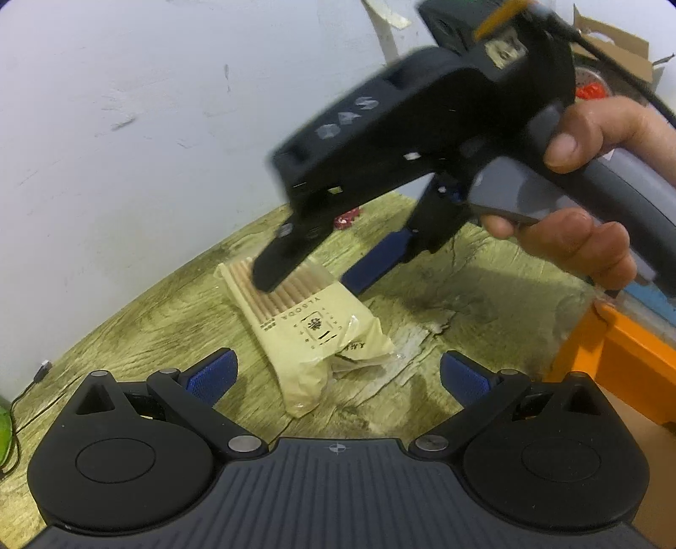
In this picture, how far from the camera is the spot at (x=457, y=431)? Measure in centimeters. 6.4
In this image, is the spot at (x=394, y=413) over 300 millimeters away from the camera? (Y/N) N
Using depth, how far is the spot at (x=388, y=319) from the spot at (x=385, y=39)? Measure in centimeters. 32.2
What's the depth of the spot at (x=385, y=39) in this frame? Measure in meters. 0.297
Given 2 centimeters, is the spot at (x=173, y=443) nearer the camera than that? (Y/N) N
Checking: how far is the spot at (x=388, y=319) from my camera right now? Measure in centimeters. 22.0
